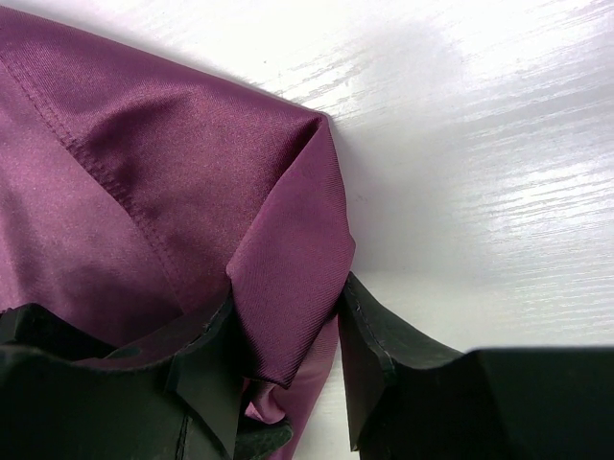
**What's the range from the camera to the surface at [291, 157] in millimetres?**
138 mm.

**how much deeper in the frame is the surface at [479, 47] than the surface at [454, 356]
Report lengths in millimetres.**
47 mm.

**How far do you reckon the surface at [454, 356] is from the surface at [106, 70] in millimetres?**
151 mm.

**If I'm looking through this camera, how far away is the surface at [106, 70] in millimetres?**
141 mm.

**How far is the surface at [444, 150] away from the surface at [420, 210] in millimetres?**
23 mm.

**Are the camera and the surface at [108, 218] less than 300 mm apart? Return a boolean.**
True

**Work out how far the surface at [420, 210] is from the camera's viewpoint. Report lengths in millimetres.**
141 mm.

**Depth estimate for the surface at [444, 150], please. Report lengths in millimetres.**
131 mm.

